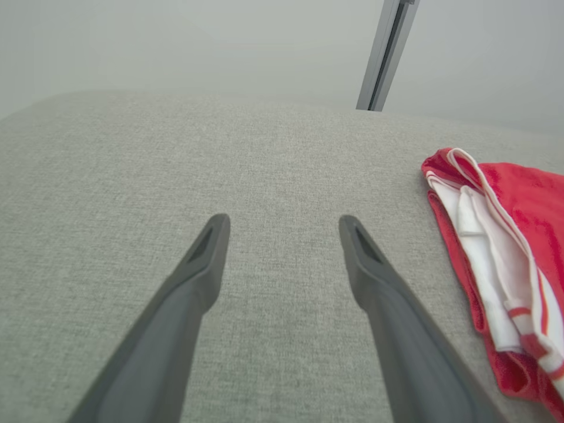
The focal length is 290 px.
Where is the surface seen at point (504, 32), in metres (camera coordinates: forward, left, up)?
(0.534, -0.451, 0.363)

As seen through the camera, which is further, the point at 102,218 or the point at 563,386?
the point at 102,218

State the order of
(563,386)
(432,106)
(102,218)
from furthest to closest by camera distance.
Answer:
(432,106), (102,218), (563,386)

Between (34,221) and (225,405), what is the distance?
16.8cm

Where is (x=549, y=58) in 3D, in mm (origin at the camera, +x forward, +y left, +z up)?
(554, -569, 326)

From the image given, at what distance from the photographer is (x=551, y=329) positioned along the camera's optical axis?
0.118 meters

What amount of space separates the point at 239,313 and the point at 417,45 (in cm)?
65.5

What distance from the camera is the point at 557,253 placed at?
0.526ft

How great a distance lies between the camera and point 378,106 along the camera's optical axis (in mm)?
669

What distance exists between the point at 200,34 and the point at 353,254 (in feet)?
2.107

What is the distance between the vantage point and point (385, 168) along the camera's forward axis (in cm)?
25.6

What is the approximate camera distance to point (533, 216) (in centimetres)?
18.2

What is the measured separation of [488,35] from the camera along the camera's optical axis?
1.777 feet

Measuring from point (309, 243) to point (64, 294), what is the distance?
0.447 ft

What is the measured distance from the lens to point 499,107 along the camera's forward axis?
0.636 m

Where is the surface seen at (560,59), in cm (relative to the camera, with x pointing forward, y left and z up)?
(55.1, -59.4, 32.5)

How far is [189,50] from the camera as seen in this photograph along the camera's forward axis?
59.7cm

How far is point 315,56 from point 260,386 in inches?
24.43

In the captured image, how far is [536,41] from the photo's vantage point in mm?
536

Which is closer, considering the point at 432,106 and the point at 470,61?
the point at 470,61

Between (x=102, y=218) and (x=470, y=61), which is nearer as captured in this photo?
(x=102, y=218)

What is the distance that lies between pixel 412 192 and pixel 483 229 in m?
0.070

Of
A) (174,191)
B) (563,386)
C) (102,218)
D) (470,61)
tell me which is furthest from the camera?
(470,61)
